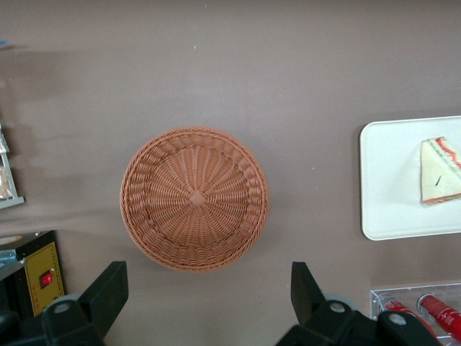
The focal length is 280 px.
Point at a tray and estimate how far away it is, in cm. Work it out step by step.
Pixel: (389, 180)
Opposite edges: (410, 119), (412, 236)
Size in pixels = sqrt((412 - 410)^2 + (236 - 119)^2) = 117 px
Actual size: about 26.5 cm
Depth = focal length * actual size / size in pixels = 280 * 26.5 / 117 = 63.4 cm
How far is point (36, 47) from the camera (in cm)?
55.6
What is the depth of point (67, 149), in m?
0.582
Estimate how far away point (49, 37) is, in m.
0.555
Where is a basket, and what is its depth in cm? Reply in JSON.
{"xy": [194, 198], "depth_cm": 59.5}
